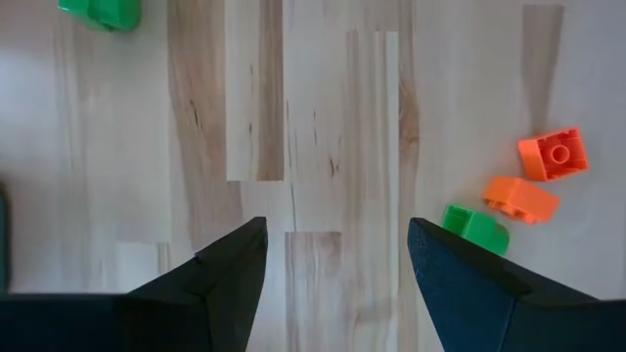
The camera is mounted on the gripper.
Question: Quick one: depth of the green block at <476, 228>?
Answer: roughly 214 millimeters

Question: Depth to the point at <187, 58>, please.
Answer: roughly 241 millimeters

Question: So is the point at <21, 172> further from the camera than 100 millimeters, would you say? Return a boolean.
Answer: true

Question: What is the distance between the camera and the orange block at <520, 198>?
Answer: roughly 212 millimeters

